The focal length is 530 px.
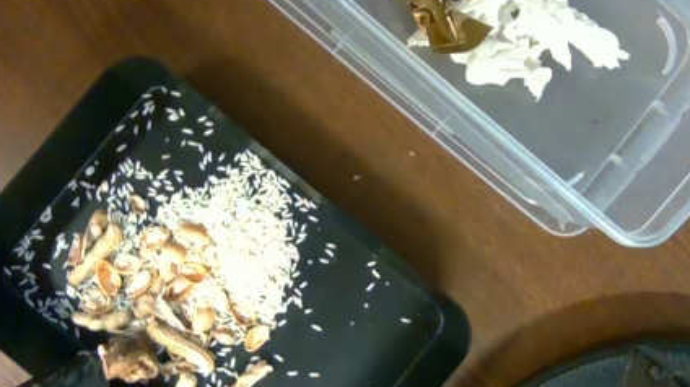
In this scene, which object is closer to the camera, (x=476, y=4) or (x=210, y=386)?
(x=476, y=4)

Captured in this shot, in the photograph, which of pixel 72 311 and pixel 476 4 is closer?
pixel 476 4

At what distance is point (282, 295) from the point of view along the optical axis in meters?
0.346

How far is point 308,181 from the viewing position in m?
0.351

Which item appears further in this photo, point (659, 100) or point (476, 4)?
point (659, 100)

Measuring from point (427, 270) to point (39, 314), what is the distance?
25.2cm

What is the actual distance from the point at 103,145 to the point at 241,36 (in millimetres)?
115

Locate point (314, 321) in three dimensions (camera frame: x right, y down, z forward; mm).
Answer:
(-19, 83, 346)

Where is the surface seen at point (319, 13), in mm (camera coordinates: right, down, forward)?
(-16, -117, 346)

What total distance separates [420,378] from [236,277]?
0.134 meters

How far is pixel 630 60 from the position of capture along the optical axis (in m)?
0.346

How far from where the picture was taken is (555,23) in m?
0.316

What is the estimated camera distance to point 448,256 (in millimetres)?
349

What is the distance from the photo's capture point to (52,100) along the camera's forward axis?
355 millimetres

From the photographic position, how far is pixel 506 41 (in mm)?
330

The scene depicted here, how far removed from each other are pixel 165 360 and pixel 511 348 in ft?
0.746

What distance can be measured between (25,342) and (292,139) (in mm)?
206

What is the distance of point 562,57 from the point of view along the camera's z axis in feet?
1.039

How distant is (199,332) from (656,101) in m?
0.338

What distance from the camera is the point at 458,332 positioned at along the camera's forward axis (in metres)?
0.322

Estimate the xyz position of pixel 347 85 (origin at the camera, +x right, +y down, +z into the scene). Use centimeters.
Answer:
(0.2, -7.2, 35.3)
